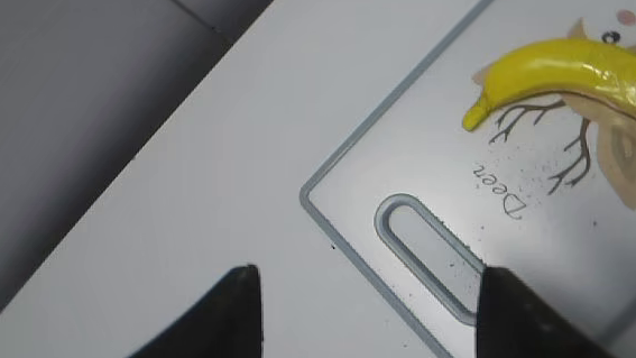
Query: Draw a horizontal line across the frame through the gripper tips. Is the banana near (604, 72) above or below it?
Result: above
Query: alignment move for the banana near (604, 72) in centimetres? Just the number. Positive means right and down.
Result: (15, 0)
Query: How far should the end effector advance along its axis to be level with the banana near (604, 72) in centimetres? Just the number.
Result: 24
